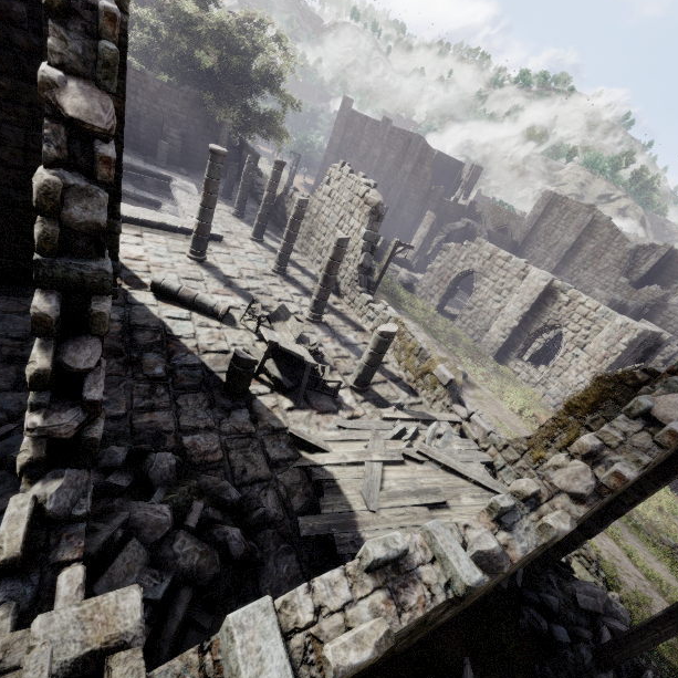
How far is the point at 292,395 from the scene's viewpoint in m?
9.33

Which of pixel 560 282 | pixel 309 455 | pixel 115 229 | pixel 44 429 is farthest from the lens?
pixel 560 282

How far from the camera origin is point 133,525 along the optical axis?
15.4ft

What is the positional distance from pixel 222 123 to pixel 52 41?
2255 cm

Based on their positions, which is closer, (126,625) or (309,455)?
(126,625)

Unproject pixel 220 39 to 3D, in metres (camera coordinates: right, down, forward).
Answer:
(-7.65, -19.42, 22.88)

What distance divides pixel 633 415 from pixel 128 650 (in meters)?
7.19

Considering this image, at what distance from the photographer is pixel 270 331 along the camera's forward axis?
1056 centimetres

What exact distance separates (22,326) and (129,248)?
5517 mm

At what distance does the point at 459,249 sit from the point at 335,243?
16185 millimetres

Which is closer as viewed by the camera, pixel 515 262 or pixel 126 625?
pixel 126 625

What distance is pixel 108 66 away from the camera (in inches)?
160

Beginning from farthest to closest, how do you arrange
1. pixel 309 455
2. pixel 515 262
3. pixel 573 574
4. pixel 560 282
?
pixel 515 262, pixel 560 282, pixel 573 574, pixel 309 455

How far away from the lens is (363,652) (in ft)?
11.2

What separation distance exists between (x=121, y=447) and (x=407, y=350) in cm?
910

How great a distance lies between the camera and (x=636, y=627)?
6.25 meters

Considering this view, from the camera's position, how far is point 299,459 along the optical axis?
7.64m

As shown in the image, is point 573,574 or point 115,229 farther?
point 573,574

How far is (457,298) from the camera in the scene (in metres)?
32.8

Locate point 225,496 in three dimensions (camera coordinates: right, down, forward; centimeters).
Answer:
(-189, 261, 588)

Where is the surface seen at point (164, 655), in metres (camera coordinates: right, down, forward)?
(-1.97, 3.57, 4.00)

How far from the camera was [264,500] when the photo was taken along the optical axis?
257 inches

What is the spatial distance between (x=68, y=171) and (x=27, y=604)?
433cm
